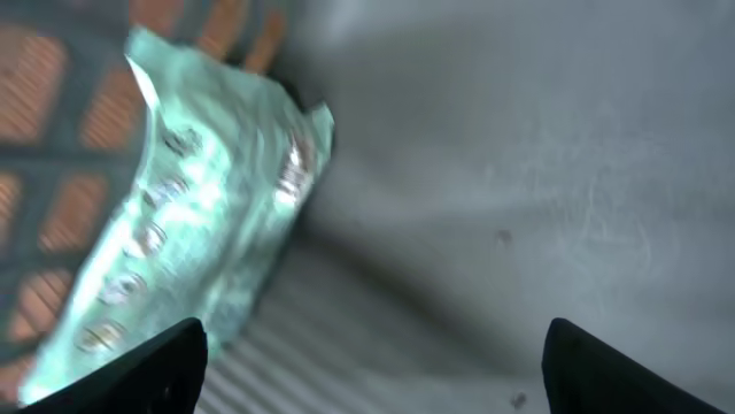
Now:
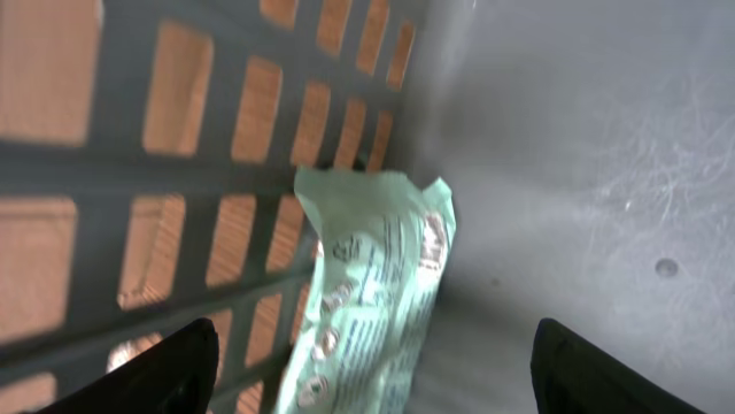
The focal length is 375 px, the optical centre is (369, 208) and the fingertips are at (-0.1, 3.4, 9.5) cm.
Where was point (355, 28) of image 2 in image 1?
out of view
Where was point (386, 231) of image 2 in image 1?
[238, 136]
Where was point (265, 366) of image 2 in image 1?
[73, 253]
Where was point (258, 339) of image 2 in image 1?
[66, 221]
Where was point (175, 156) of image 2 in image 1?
out of view
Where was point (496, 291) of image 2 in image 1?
[355, 234]
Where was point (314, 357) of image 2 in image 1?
[127, 251]
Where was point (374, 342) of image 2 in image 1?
[210, 253]
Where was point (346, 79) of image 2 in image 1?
out of view
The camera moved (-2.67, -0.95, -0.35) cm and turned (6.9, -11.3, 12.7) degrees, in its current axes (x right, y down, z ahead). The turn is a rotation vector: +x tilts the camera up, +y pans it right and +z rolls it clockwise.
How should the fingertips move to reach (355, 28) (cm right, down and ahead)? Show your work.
Match in image 1: out of view, so can't triangulate
Depth by eye ~ 12.1 cm
Right of the camera = (x - centre x) * depth / focal length = (355 - 369) * 12.1 / 375 = -0.5 cm
Down from the camera = (y - centre y) * depth / focal length = (28 - 208) * 12.1 / 375 = -5.8 cm
From the fingertips = (right, down, depth) - fingertips = (-0.5, -5.8, 12.1) - (-0.1, 3.4, 9.5) = (-0.4, -9.2, 2.6) cm
Would the fingertips close on that exact spot? no
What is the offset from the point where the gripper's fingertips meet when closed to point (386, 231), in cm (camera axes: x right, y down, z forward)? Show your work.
Match in image 1: (238, 136)
Lens distortion: small
With the camera's turn undone = (238, 136) rotated by (-6.9, 11.3, -12.7) degrees = (310, 205)
Parallax in x = 310 - 386 = -76 px
Pixels from centre = 310 - 369 = -59 px
Depth = (focal length * move right - pixels from centre * move ahead) / parallax = (375 * (-2.67) - (-59) * (-0.35)) / (-76) = (-1001.25 - 20.65) / (-76) = -1021.9 / (-76) = 13.4 cm
Right of the camera = (x - centre x) * depth / focal length = (386 - 369) * 13.4 / 375 = 0.6 cm
Down from the camera = (y - centre y) * depth / focal length = (231 - 208) * 13.4 / 375 = 0.8 cm
From the fingertips = (right, down, depth) - fingertips = (0.6, 0.8, 13.4) - (-0.1, 3.4, 9.5) = (0.7, -2.6, 3.9) cm
Would the fingertips close on that exact spot? no
